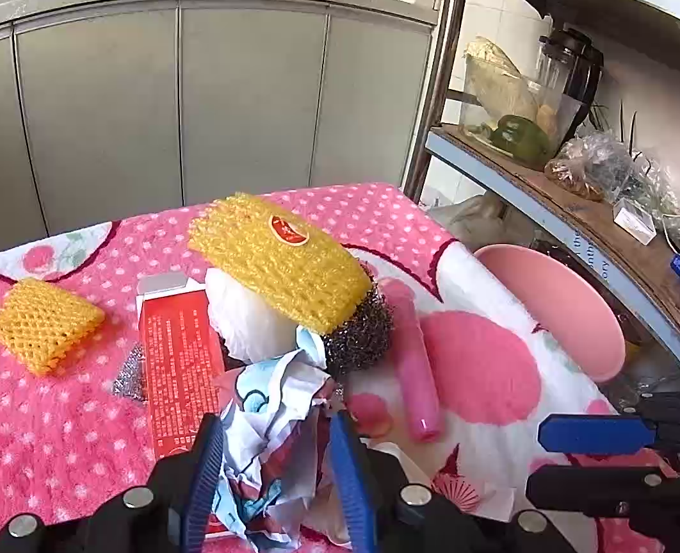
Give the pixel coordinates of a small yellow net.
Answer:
(45, 325)

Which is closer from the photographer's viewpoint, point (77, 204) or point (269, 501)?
point (269, 501)

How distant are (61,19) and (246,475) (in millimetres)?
976

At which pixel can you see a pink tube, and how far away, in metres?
[416,364], 0.234 metres

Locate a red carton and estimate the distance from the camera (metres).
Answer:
[179,364], 0.183 metres

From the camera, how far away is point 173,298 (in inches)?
8.48

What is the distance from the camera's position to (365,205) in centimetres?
41.0

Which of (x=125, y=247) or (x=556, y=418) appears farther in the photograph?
(x=125, y=247)

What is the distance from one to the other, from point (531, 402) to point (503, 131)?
517 millimetres

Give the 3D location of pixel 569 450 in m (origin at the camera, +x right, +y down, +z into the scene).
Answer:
(0.114, 0.077, 0.153)

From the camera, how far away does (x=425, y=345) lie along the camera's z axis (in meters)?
0.253

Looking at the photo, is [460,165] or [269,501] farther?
[460,165]

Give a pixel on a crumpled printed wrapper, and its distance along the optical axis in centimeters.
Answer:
(272, 453), 12.4 centimeters

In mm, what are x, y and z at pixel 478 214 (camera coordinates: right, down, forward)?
(282, -128, 763)

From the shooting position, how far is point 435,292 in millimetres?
328

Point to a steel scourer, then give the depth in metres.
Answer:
(358, 332), 0.214 metres

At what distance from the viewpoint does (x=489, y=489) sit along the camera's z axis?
0.515ft

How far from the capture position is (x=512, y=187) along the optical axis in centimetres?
57.6

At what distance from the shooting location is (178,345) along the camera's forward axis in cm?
19.2

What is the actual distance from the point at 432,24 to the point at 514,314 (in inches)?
44.90

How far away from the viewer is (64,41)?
0.612 m

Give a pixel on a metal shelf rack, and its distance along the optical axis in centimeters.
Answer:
(570,191), 56.6 centimeters

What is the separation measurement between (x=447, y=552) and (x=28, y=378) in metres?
0.246
